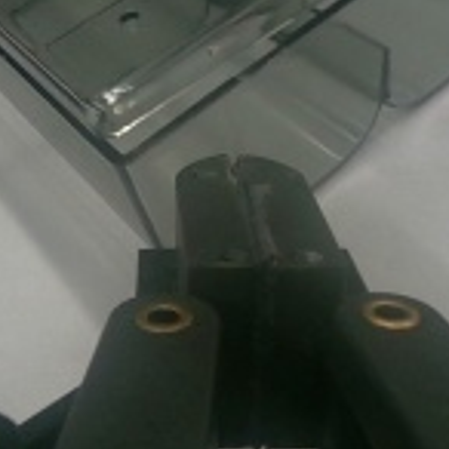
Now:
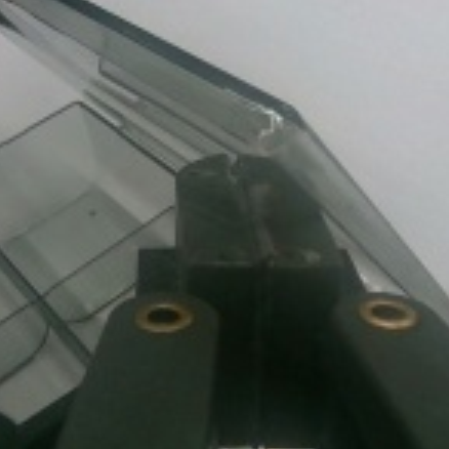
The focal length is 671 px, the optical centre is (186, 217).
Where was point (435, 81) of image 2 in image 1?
out of view
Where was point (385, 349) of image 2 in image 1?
on the gripper
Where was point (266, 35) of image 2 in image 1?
out of view
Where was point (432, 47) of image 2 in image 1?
out of view
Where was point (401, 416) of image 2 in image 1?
on the gripper
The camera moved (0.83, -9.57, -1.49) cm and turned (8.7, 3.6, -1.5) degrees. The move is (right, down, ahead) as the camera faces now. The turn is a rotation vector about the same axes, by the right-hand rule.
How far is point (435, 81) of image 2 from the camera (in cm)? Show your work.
In image 1: out of view, so can't triangulate
Estimated depth: about 31.7 cm
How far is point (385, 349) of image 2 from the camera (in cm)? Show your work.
In image 1: it moves with the camera, so can't triangulate
Estimated depth: about 6.7 cm
